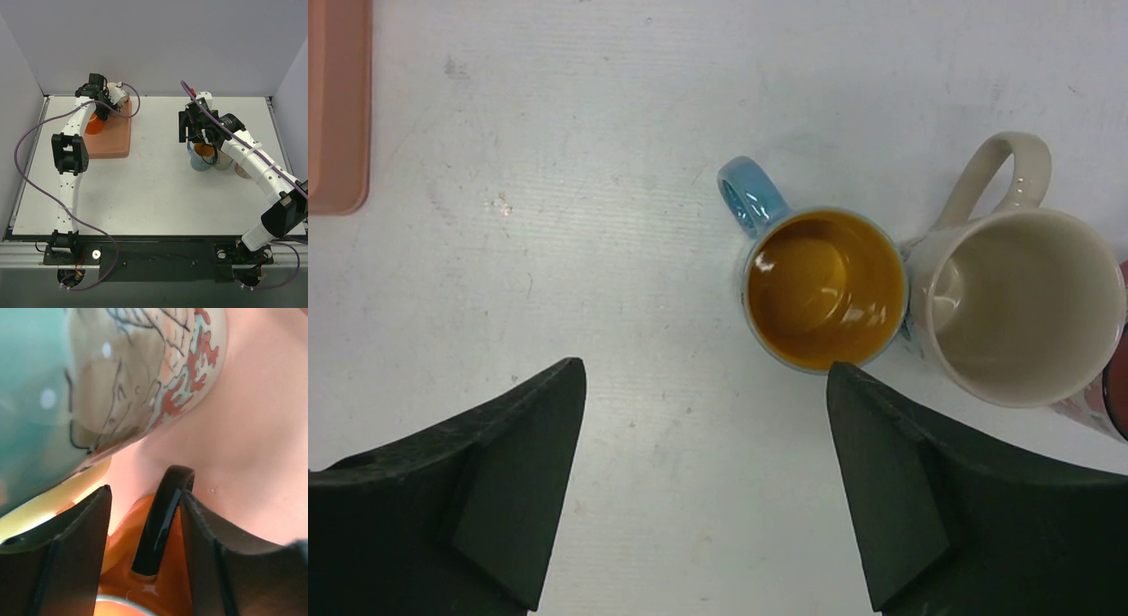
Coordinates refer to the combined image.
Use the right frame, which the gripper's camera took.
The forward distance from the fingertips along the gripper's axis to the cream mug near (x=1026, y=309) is 10.2 centimeters.
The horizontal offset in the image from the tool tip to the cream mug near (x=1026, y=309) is 18.1 centimeters right.
